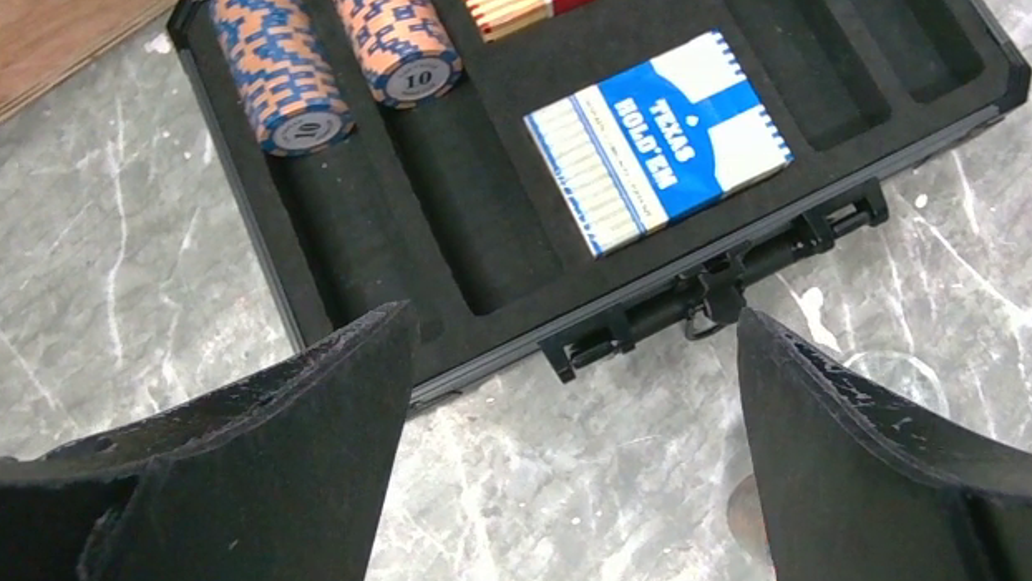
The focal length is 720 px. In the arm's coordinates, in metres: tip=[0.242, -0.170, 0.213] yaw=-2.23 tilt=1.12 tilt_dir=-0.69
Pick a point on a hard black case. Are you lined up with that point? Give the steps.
Hard black case: at (417, 216)
Going straight down, the gripper lands at: (569, 362)
Offset right in the image ≈ -0.063 m
Offset up in the image ≈ 0.057 m
Image right, in the arm's axes = (cos(yaw), sin(yaw)) = (cos(-2.23), sin(-2.23)) = (-0.612, -0.790)
Image up, in the arm's axes = (-sin(yaw), cos(yaw)) = (0.790, -0.612)
Move = offset right × image right + offset up × image up = -0.063 × (-0.612, -0.790) + 0.057 × (0.790, -0.612) = (0.084, 0.015) m
New position = tip + move = (0.242, -0.170) + (0.084, 0.015) = (0.326, -0.155) m
Length of the move = √(0.084² + 0.015²) = 0.085 m
Lined up (within 0.02 m)? 0.085 ≥ 0.02, so no
